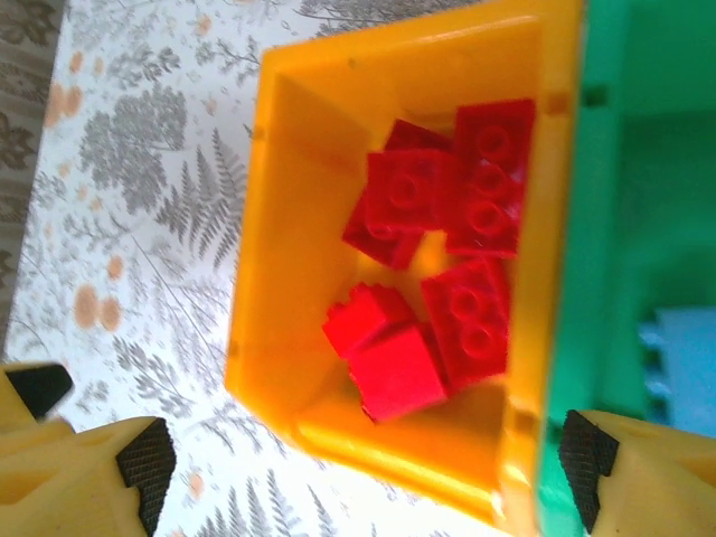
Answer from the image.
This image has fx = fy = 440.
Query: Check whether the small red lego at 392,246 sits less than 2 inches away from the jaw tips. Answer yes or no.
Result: No.
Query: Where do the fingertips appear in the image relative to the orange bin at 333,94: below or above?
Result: Below.
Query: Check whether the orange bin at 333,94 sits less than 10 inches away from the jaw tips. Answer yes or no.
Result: Yes.
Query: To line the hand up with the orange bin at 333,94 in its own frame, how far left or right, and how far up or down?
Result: 0.5 inches left, 2.4 inches up.
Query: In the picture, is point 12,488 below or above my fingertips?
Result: Below.
